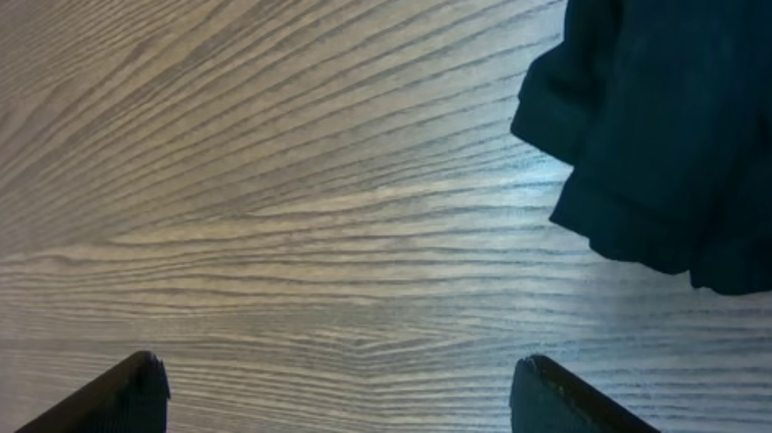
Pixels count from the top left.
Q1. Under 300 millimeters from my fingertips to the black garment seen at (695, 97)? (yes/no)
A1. yes

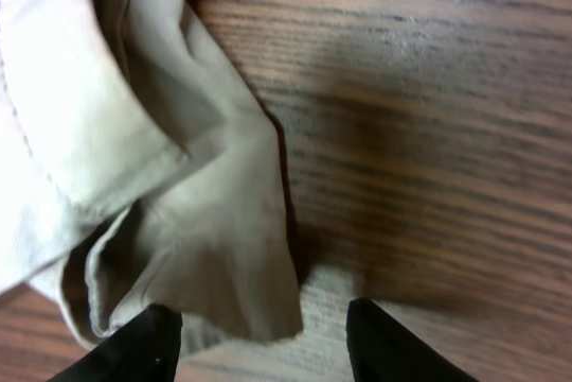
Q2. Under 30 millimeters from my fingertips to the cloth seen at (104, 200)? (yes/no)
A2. no

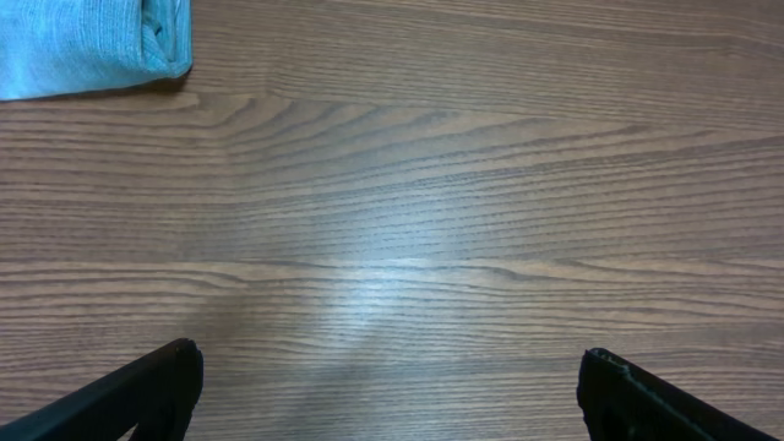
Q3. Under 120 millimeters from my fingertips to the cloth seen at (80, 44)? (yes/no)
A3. no

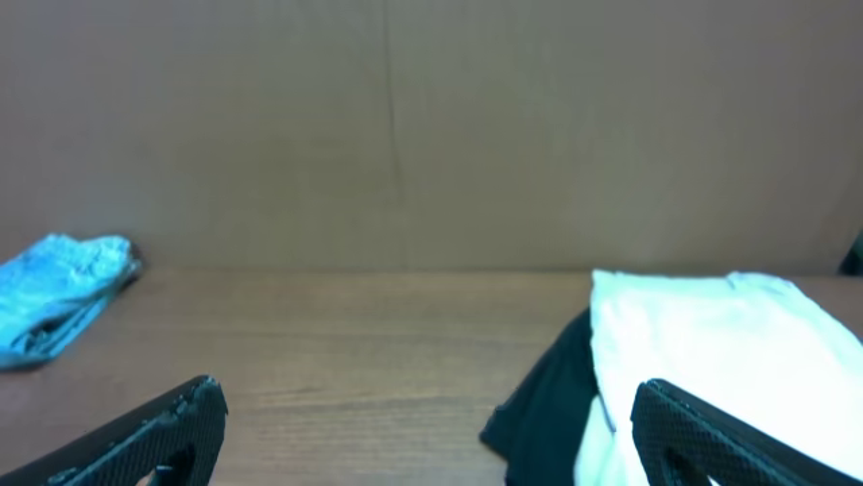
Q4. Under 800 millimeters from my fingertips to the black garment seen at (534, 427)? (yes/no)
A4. yes

